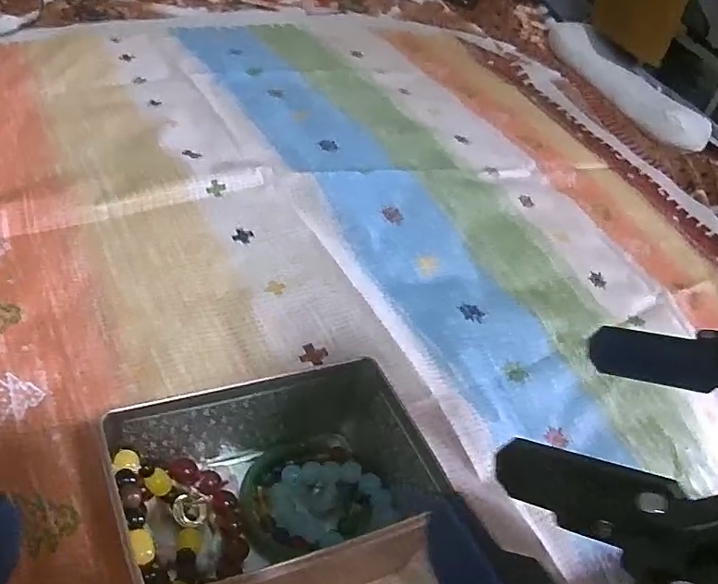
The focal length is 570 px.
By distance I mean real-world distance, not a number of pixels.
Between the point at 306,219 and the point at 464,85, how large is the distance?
0.482m

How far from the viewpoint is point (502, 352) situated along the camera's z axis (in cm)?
41.5

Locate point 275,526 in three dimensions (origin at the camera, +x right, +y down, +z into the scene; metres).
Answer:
(-0.039, 0.120, 0.271)

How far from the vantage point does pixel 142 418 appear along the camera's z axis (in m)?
0.235

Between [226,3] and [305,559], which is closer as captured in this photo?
[305,559]

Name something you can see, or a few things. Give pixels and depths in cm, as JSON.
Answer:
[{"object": "open metal tin", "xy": [374, 407], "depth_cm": 28.7}, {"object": "striped cloth", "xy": [120, 203], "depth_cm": 41.1}, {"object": "white pillow", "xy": [628, 92], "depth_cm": 97.9}]

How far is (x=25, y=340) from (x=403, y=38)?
79.4cm

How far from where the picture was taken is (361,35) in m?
0.843

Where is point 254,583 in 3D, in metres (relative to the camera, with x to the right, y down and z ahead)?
(-0.035, 0.109, 0.190)

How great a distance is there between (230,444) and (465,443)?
14.4 cm

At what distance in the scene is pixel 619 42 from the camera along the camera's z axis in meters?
1.029

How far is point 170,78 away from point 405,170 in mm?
278

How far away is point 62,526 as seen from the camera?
230mm

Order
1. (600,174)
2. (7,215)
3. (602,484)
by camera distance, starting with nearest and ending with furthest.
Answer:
(602,484)
(7,215)
(600,174)

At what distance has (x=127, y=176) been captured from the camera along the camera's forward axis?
43.6cm

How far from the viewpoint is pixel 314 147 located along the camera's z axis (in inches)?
21.48

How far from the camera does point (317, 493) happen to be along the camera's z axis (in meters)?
0.288

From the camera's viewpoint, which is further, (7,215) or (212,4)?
(212,4)
